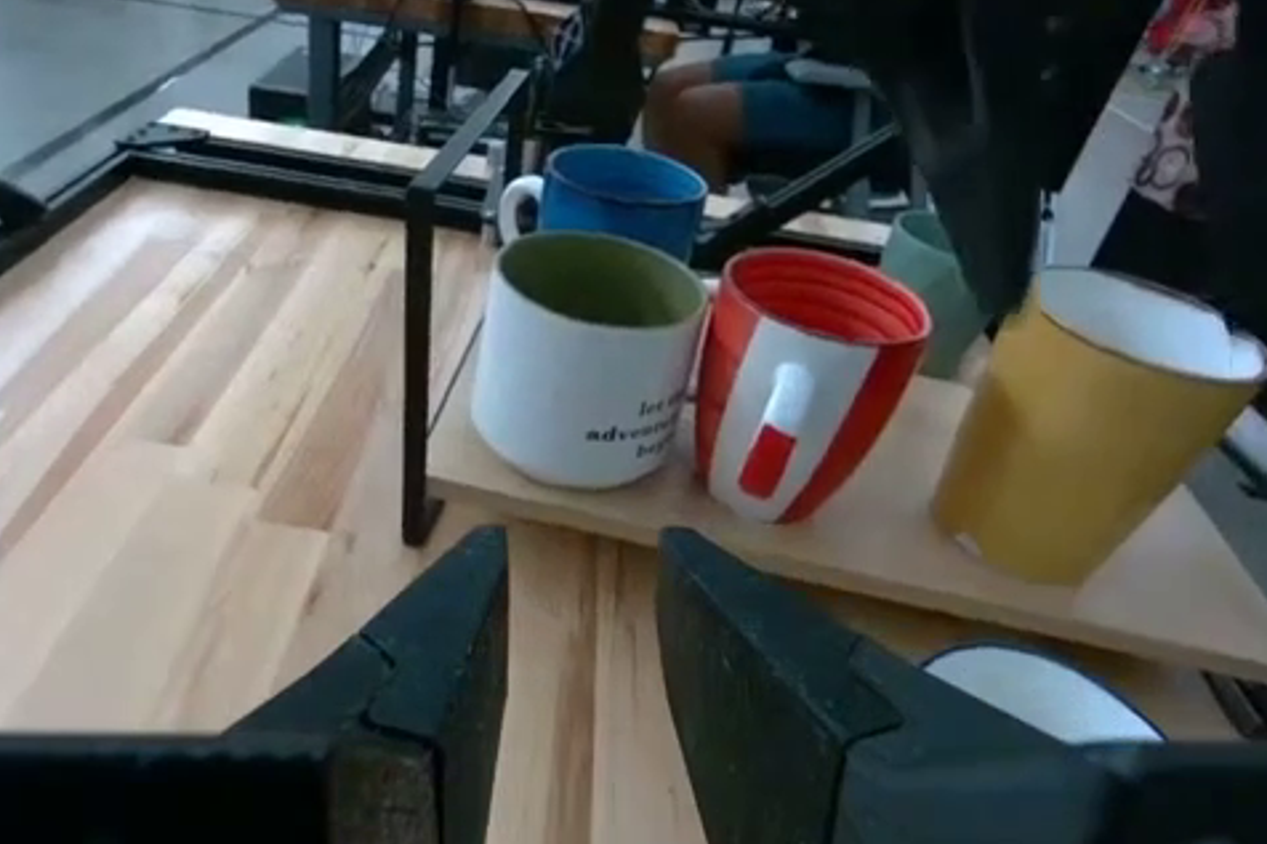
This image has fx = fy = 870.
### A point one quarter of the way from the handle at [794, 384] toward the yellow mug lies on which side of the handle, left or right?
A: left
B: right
B

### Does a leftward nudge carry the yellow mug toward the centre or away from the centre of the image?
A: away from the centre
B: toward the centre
B

